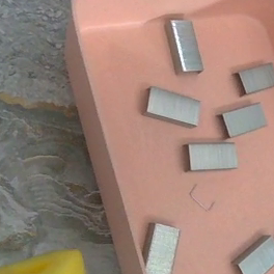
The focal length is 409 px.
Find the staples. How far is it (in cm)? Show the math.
Pixel: (212, 156)
Endpoints: (211, 142), (213, 169)
Size in pixels = sqrt((213 - 211)**2 + (169 - 142)**2) = 27 px
True size ~ 1.3 cm
Depth = focal length * true size / size in pixels = 409 * 1.3 / 27 = 19.7 cm
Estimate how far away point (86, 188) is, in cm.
16.6
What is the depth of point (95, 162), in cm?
15.8
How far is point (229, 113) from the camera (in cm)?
20.0
